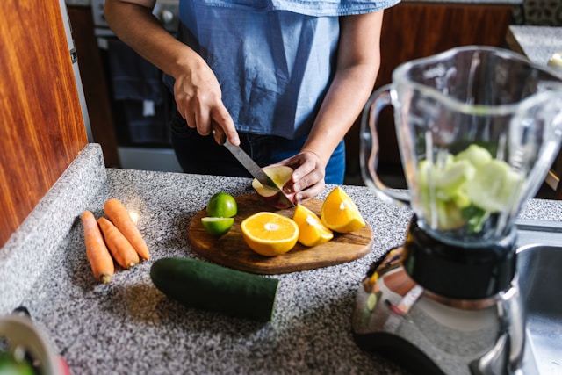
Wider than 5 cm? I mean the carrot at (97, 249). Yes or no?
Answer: No.
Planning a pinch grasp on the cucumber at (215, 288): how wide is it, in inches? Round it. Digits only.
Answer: 2
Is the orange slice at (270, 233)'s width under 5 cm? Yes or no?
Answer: No.
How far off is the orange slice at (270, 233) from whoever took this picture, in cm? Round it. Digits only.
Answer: 106
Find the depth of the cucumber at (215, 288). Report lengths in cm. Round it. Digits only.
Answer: 96
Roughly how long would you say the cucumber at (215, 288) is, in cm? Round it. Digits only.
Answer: 16
